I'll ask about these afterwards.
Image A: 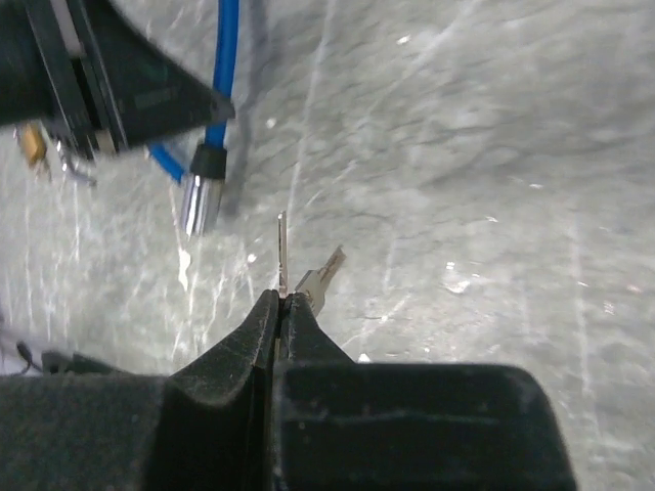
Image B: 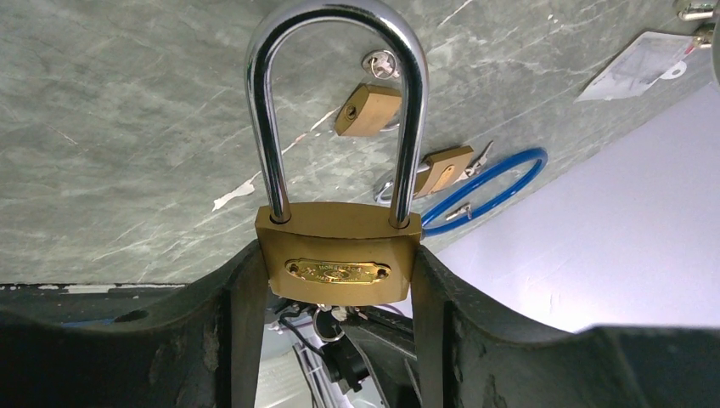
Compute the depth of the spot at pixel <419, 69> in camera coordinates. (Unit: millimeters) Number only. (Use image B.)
85
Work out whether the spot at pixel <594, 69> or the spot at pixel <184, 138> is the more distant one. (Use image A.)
spot at pixel <184, 138>
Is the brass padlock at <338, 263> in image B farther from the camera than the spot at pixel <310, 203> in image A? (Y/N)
N
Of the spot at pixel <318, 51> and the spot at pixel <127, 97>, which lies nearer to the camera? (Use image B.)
spot at pixel <127, 97>
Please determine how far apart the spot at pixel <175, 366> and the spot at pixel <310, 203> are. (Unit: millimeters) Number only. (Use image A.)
230
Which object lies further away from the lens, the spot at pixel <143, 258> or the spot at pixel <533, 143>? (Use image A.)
spot at pixel <143, 258>
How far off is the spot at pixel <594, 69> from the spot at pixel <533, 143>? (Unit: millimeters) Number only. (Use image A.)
35
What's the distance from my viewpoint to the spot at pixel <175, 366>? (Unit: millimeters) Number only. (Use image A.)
404
